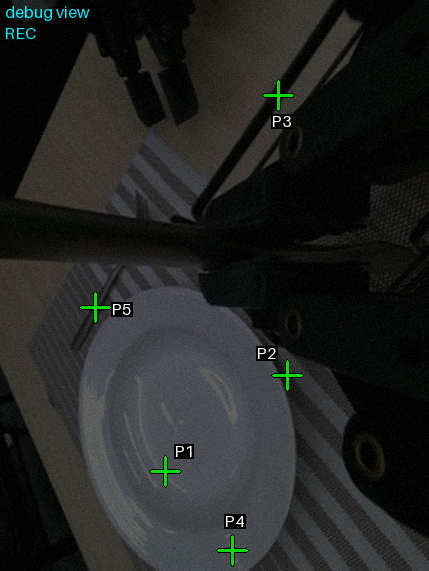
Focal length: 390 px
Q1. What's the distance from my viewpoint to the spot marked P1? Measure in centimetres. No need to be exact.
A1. 32 cm

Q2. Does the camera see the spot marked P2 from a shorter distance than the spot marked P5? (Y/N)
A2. Y

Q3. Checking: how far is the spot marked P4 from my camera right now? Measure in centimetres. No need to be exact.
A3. 25 cm

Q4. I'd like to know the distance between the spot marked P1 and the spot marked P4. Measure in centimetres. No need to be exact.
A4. 9 cm

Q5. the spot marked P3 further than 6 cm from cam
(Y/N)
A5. Y

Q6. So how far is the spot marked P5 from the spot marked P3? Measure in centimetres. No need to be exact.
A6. 30 cm

